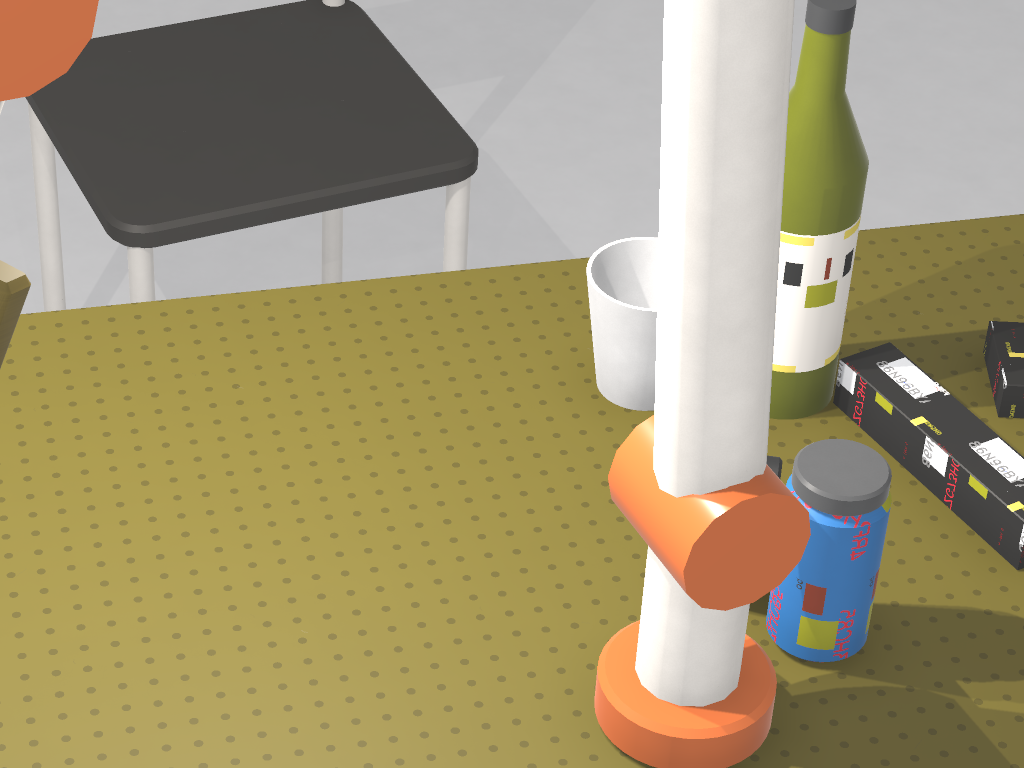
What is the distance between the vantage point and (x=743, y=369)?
1.287 m

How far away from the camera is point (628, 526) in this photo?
161.1 cm

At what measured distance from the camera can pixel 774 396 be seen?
1.697 metres

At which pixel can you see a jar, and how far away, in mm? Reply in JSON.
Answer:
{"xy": [835, 551], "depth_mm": 1457}

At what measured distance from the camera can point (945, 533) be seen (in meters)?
1.620

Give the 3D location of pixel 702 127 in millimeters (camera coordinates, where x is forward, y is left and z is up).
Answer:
(1195, -90, 122)

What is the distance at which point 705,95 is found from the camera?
3.881 ft

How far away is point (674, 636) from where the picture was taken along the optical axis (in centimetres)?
140.5

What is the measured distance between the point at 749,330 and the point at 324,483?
44.1cm

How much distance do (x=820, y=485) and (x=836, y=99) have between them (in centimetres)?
27.7

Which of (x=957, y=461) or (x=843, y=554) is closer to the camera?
(x=843, y=554)

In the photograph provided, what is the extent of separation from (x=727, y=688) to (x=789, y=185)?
34.6 cm

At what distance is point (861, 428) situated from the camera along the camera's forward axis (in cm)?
170.3

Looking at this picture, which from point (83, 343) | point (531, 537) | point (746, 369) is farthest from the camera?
point (83, 343)

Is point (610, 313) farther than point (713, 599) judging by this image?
Yes

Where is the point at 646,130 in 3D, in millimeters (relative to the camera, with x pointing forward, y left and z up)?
(3798, -203, 383)

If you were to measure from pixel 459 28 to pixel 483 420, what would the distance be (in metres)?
2.404

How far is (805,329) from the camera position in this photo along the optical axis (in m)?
1.663
